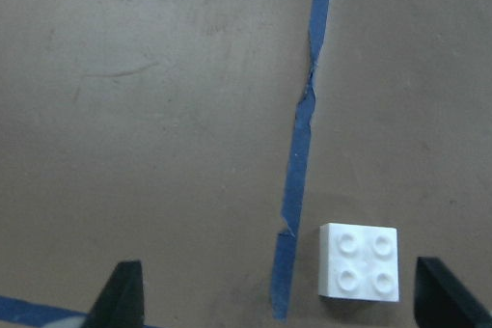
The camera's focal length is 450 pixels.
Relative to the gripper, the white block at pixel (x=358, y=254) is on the right.
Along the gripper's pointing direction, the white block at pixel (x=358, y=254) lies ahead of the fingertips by 0.04 m.
